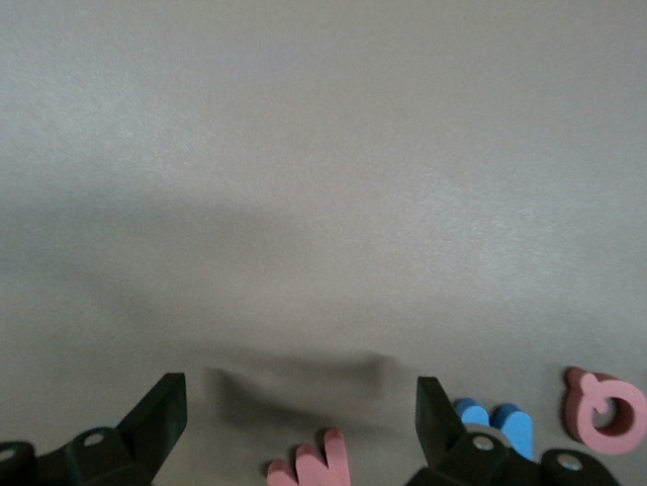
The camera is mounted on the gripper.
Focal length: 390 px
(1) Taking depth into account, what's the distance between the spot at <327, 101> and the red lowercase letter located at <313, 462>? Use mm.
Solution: Around 149 millimeters, point to point.
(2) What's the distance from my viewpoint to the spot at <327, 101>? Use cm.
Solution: It's roughly 16.3 centimeters from the lens.
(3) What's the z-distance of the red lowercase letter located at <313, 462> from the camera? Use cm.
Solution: 16.1 centimeters, roughly.
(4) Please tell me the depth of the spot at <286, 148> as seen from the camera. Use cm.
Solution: About 16.3 centimeters from the camera.
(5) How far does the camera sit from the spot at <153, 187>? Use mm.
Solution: The spot at <153, 187> sits about 161 millimeters away.
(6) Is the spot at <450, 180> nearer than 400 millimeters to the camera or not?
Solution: Yes
